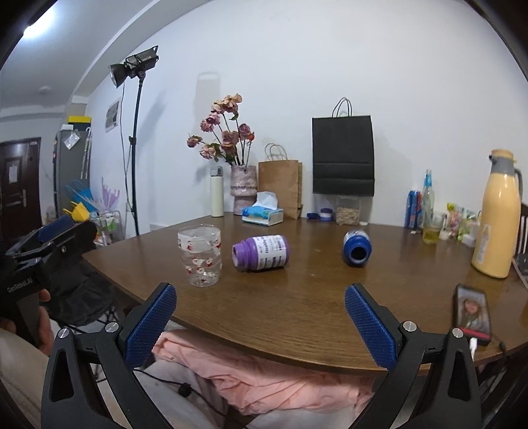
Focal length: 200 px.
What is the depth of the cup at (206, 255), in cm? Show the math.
Physical span ≈ 6.5 cm
Edges: (181, 257), (221, 255)
Apparent span = √((221 - 181)² + (257 - 255)²) = 40 px
Distance = focal length × physical span / apparent span = 200 × 6.5 / 40 = 32.5 cm
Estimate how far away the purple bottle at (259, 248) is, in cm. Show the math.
Physical span ≈ 6.5 cm
Edges: (258, 236), (263, 270)
Apparent span = √((263 - 258)² + (270 - 236)²) = 34 px
Distance = focal length × physical span / apparent span = 200 × 6.5 / 34 = 38.2 cm
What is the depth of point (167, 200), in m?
1.34
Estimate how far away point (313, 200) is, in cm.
92.8
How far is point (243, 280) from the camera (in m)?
0.35
